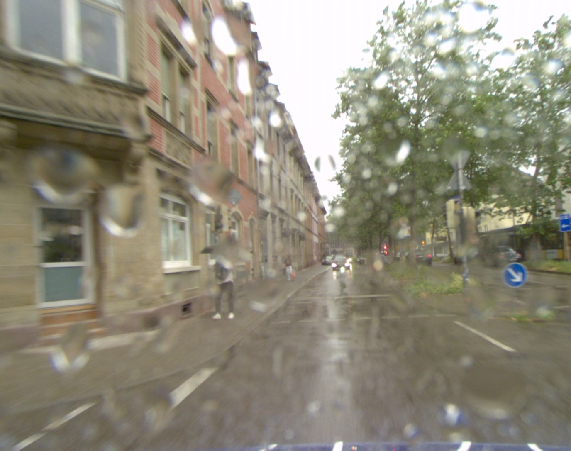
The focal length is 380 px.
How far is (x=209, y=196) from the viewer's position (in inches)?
501

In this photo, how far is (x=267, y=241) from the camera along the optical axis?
21.7 metres

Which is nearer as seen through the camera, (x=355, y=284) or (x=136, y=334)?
(x=136, y=334)

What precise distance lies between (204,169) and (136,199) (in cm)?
423

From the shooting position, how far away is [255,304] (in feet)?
44.6

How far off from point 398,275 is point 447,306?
9.50 metres

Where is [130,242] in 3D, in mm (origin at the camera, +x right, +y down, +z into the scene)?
(-3017, 367, 8174)

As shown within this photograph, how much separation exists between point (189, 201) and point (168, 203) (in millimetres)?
897

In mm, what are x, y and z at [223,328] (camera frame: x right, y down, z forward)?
(-1440, 2577, 9513)

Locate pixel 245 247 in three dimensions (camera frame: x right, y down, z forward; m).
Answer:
(-1.57, 0.96, 16.63)

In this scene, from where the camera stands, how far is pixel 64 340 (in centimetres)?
749

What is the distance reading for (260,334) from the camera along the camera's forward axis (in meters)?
8.73

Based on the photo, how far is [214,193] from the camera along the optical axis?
13.1 metres

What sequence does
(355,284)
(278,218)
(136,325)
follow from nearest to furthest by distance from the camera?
(136,325) < (355,284) < (278,218)

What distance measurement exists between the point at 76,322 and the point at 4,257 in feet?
5.57

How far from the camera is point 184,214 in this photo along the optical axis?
1122 centimetres

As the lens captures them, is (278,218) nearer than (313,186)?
Yes

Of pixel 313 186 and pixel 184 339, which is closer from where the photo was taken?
pixel 184 339

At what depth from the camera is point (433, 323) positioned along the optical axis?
852cm

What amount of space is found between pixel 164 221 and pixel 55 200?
90.9 inches

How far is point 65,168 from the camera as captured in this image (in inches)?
300

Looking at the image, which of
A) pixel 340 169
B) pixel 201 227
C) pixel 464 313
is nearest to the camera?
pixel 464 313

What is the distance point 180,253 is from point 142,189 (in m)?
3.10
